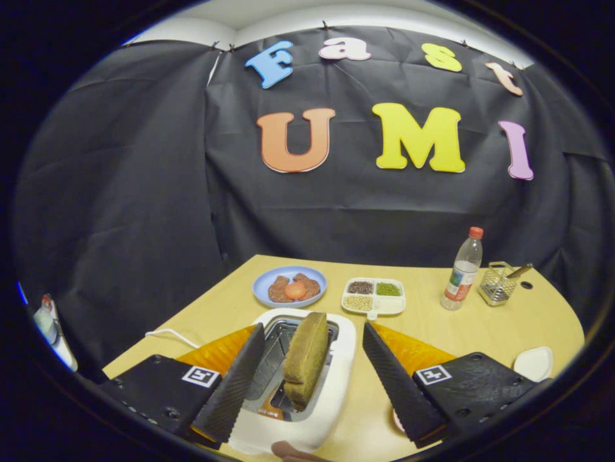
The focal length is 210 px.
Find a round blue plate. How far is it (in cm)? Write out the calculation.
Position in the image: (286, 271)
Edge pixels: (252, 286), (326, 286)
Size in pixels = 326 − 252 = 74 px
Physical size ≈ 20.5 cm
Depth = focal length × physical size ÷ size in pixels = 210 × 20.5 ÷ 74 = 58.2 cm
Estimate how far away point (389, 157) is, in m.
0.674
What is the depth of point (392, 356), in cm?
8.9
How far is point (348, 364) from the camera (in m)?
0.150
